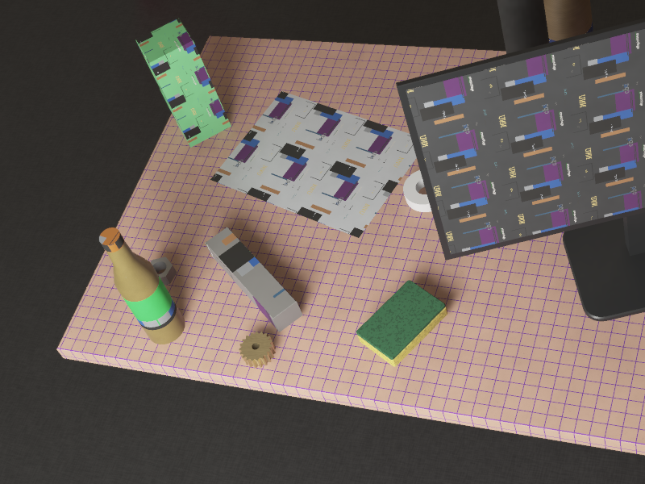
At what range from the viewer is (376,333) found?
68.87 inches

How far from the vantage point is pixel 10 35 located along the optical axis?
3.389 m

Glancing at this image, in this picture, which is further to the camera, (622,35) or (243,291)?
(243,291)

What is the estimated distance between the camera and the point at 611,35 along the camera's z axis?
4.590 feet

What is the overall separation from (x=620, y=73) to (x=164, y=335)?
0.776m

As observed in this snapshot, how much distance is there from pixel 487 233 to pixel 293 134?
513mm

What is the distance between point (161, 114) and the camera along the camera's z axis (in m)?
3.059

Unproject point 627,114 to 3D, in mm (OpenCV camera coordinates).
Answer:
(368, -153, 1503)

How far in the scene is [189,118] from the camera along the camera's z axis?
2.050 meters

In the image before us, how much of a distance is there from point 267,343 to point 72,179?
1.348 meters

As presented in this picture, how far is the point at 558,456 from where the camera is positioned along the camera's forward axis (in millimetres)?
2263

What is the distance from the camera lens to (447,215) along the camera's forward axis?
5.291 ft

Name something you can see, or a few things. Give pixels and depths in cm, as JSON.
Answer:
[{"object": "gear", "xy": [257, 349], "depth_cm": 178.9}]

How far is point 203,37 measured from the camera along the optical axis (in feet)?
10.473

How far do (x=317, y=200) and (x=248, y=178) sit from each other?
0.133 metres

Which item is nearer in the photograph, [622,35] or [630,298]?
[622,35]

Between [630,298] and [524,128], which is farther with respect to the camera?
[630,298]

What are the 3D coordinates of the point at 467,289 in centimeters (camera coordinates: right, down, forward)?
(20.8, 6.8, 178.8)
